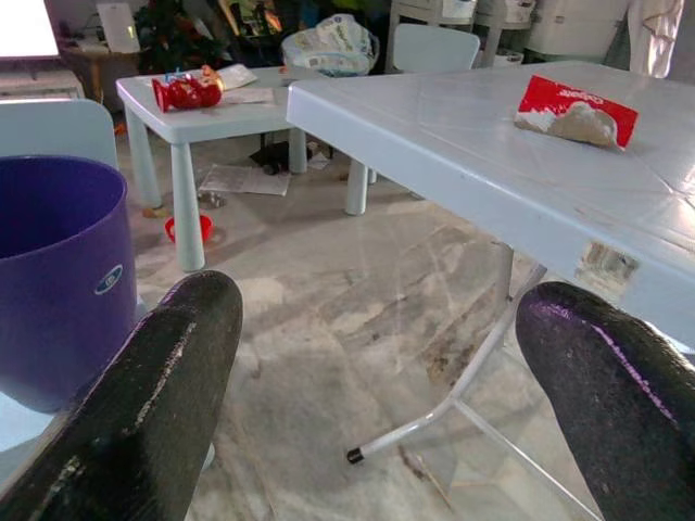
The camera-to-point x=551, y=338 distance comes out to 0.087 meters.
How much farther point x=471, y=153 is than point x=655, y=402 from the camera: 0.312 meters.
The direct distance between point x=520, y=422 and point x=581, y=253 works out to 0.873 meters.
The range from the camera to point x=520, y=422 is 1.026 meters.
